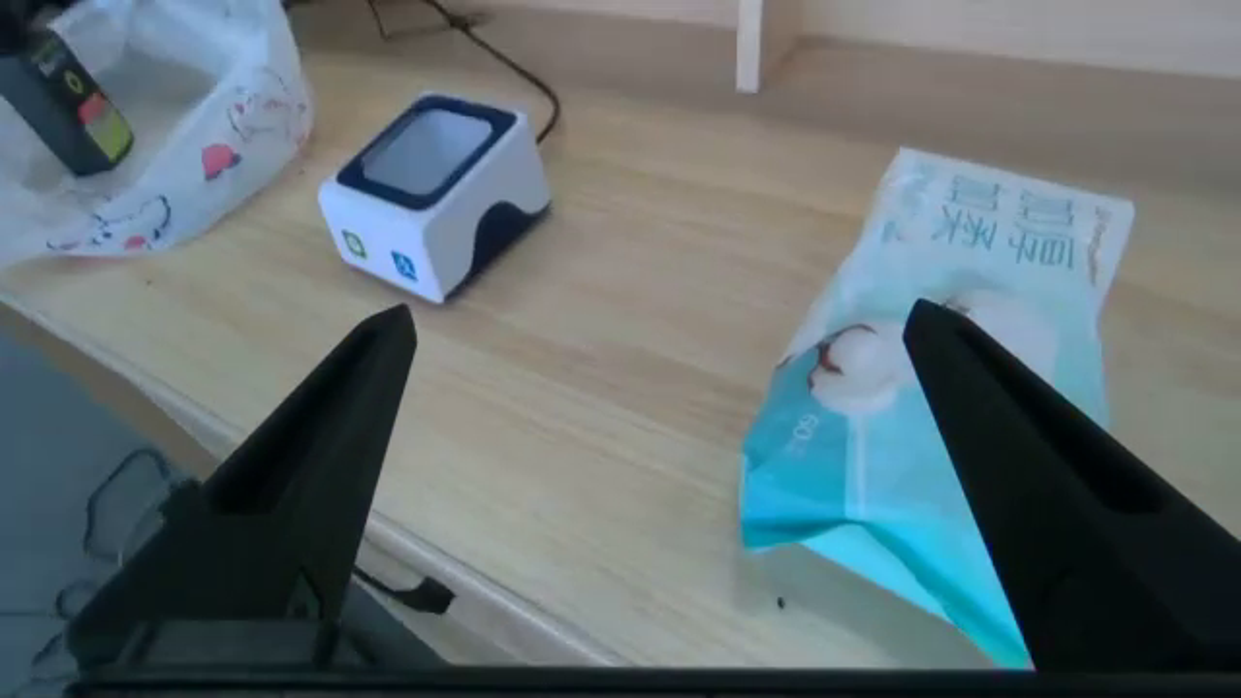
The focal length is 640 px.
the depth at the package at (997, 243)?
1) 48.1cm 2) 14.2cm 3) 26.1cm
3) 26.1cm
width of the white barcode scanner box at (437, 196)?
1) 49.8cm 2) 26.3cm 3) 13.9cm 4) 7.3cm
3) 13.9cm
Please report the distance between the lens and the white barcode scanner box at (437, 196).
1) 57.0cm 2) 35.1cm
2) 35.1cm
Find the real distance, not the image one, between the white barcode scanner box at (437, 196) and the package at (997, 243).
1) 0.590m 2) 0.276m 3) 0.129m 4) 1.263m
2) 0.276m
